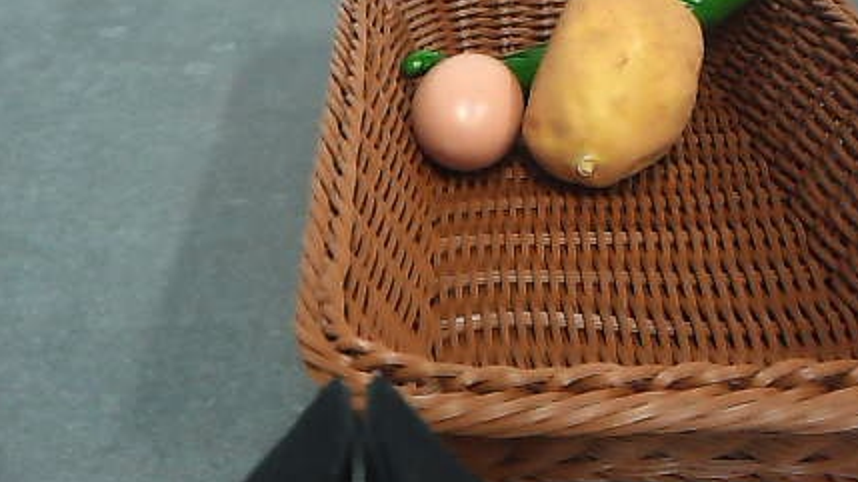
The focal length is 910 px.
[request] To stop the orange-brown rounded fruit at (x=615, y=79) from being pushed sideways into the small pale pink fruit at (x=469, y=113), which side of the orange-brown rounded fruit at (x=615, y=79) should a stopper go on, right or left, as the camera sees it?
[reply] Left
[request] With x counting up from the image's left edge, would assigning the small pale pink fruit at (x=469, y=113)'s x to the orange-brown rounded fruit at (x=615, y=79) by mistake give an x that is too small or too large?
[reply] Too small
